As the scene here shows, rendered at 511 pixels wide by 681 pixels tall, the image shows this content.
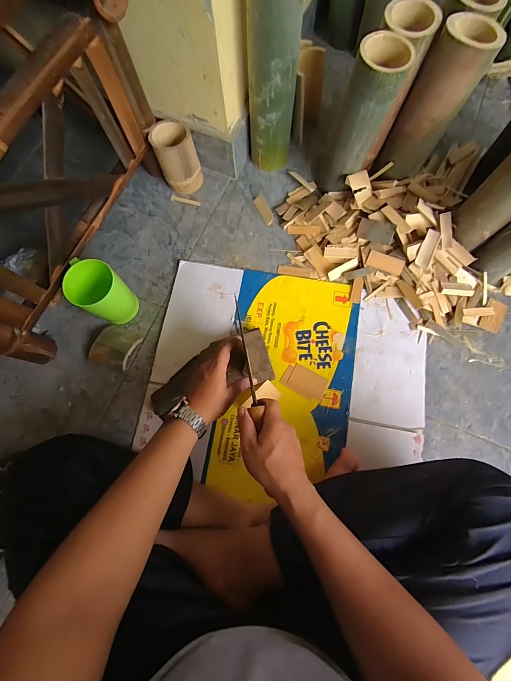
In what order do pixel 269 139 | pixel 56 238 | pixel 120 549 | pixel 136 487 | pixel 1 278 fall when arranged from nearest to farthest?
pixel 120 549
pixel 136 487
pixel 1 278
pixel 56 238
pixel 269 139

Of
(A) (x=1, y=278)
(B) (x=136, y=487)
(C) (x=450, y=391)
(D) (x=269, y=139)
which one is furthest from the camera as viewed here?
(D) (x=269, y=139)

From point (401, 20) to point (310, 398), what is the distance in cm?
66.6

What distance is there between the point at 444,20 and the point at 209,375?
26.21 inches

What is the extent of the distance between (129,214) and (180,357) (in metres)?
0.378

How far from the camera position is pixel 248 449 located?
16.38 inches

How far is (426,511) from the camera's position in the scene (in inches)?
15.32

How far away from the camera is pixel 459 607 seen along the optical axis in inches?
13.38

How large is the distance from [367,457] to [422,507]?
16.9cm

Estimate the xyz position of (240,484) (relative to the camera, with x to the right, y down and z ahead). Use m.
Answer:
(-0.029, 0.268, 0.566)

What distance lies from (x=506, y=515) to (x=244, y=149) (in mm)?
812

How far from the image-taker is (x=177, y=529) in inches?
18.51

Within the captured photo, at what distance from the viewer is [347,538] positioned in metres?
0.358

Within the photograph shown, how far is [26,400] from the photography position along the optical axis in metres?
0.621

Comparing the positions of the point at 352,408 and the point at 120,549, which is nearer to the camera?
the point at 120,549

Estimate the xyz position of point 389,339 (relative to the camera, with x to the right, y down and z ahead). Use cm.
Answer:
(27.5, -0.2, 62.5)

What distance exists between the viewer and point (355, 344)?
0.627m

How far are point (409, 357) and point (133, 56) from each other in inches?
30.52

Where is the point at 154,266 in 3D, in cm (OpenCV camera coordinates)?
(-22.7, -16.8, 68.6)

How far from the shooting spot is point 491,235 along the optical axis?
57.7 centimetres

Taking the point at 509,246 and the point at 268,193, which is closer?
the point at 509,246

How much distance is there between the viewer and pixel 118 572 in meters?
0.307

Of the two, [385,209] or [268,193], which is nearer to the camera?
[385,209]
